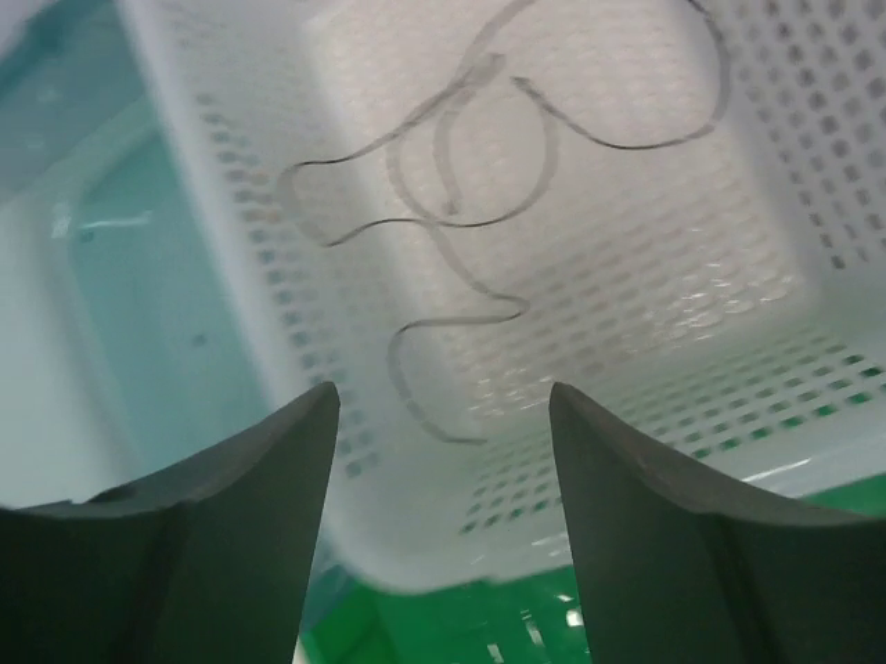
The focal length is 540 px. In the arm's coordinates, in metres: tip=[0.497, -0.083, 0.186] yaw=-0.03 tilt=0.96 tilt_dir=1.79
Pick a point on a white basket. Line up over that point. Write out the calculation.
White basket: pixel (697, 280)
Where the gripper would land: (536, 381)
Offset right in the picture ~ 0.080 m
Offset up in the picture ~ 0.050 m
Picture right, in the arm's axes = (cos(yaw), sin(yaw)) = (cos(-0.03), sin(-0.03)) = (1.000, -0.030)
Picture up, in the arm's axes = (-sin(yaw), cos(yaw)) = (0.030, 1.000)
Move = offset right * picture right + offset up * picture up = 0.080 * (1.000, -0.030) + 0.050 * (0.030, 1.000) = (0.082, 0.048) m
New position = tip + move = (0.497, -0.083) + (0.082, 0.048) = (0.579, -0.035) m
Distance to move = sqrt(0.082**2 + 0.048**2) = 0.095 m
Already lined up (within 0.02 m)? 0.095 >= 0.02, so no
